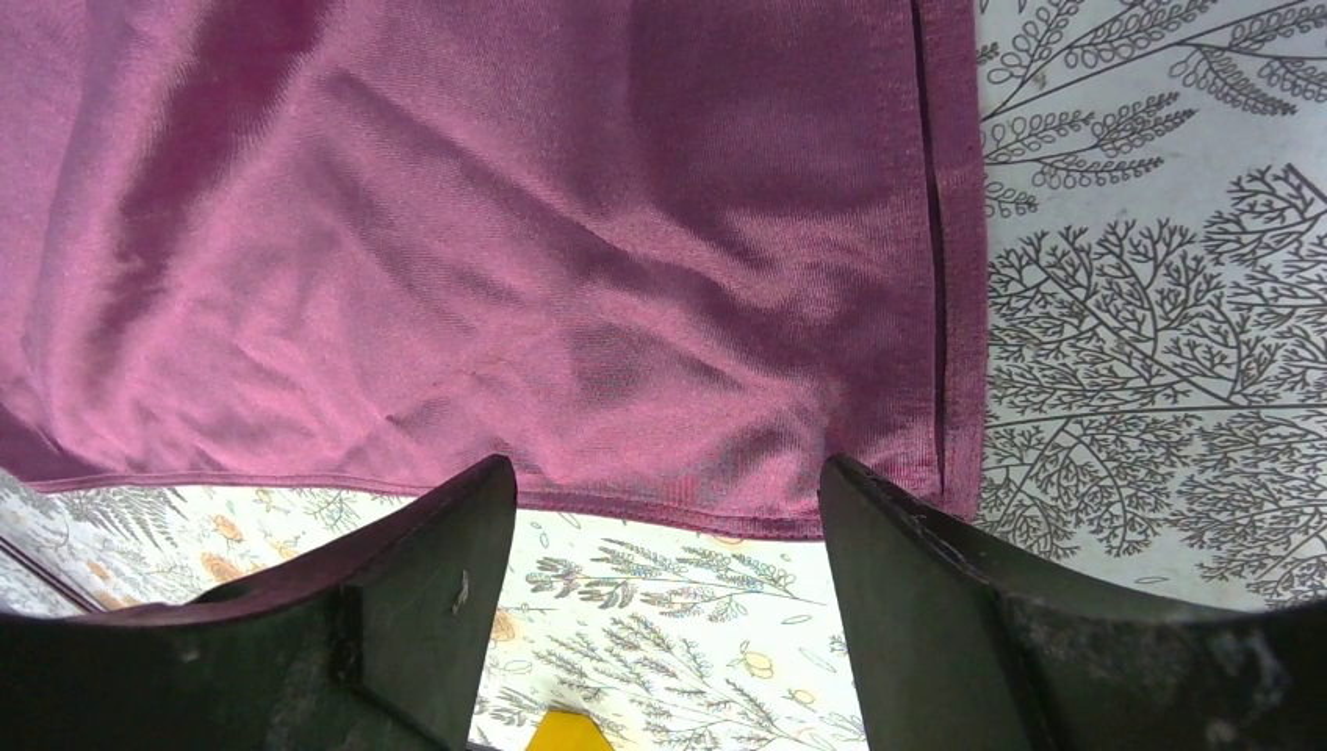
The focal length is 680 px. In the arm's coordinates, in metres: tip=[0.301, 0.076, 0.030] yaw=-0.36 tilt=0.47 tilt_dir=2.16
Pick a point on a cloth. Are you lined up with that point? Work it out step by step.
Cloth: pixel (417, 235)
Where the gripper would land: (707, 399)
Gap right in the picture ≈ -0.080 m
Gap up in the picture ≈ 0.032 m
Picture right, in the arm's axes = (cos(yaw), sin(yaw)) = (cos(-0.36), sin(-0.36)) = (0.936, -0.352)
Picture up, in the arm's axes = (-sin(yaw), cos(yaw)) = (0.352, 0.936)
Move = gap right · picture right + gap up · picture up = -0.080 · (0.936, -0.352) + 0.032 · (0.352, 0.936) = (-0.064, 0.058) m
Target = tip + move = (0.301, 0.076) + (-0.064, 0.058) = (0.237, 0.134) m
Length of the move = √((-0.064)² + 0.058²) = 0.086 m
Lined up (within 0.02 m)? 0.086 ≥ 0.02, so no
